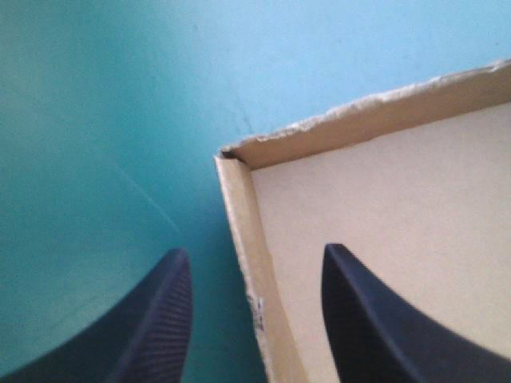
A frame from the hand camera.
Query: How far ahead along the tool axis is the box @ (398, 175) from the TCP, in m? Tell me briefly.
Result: 0.14 m in the pointing direction.
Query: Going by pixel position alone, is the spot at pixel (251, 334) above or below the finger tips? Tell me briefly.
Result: The spot at pixel (251, 334) appears below the finger tips in the picture.
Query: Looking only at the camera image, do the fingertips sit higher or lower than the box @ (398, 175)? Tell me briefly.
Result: In the camera image, the fingertips appear lower than the box @ (398, 175).
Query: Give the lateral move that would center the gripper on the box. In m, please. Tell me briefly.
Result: Roughly 0.10 m right for the box.
